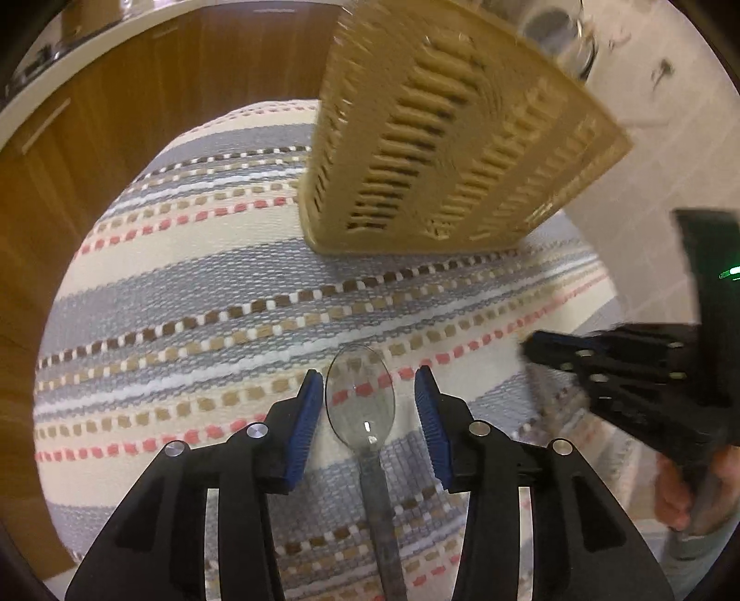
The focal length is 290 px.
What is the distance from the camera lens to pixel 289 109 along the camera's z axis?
7.95 inches

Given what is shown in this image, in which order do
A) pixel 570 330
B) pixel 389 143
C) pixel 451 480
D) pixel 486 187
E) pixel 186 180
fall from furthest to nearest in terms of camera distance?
pixel 570 330 > pixel 186 180 > pixel 486 187 > pixel 389 143 > pixel 451 480

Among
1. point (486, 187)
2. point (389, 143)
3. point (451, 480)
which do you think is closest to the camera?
point (451, 480)

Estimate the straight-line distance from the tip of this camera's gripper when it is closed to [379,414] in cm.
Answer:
1.8

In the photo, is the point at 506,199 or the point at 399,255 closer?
the point at 506,199

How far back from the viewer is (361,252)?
0.524 feet

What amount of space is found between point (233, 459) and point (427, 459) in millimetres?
100

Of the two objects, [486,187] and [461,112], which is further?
[486,187]

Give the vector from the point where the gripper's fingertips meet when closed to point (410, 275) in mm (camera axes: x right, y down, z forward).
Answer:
(25, -53, 37)

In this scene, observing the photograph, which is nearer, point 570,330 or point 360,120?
point 360,120

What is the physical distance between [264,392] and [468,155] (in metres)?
0.135

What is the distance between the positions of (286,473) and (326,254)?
0.378 ft

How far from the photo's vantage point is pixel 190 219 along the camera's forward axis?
0.454 feet

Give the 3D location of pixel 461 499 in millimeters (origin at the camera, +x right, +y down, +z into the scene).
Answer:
(50, 106, 123)

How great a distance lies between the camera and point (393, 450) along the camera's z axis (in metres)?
0.126

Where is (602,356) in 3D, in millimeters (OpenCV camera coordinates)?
(130, 28, 117)

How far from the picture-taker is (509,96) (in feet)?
0.229

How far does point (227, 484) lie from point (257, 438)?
0.020 metres

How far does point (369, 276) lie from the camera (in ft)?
0.521

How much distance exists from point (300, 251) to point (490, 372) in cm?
13.2

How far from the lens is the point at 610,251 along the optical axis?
1.317 feet

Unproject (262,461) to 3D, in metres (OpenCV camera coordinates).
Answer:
(-0.030, 0.043, 0.067)

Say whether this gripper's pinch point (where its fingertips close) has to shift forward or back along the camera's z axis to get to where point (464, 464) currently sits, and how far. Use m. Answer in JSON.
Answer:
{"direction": "back", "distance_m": 0.067}

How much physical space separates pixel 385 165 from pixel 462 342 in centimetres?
10.9

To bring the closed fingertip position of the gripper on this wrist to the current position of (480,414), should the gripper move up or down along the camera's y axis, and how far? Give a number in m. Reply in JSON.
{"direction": "down", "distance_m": 0.027}

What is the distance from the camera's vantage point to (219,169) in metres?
0.157

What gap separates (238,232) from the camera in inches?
5.70
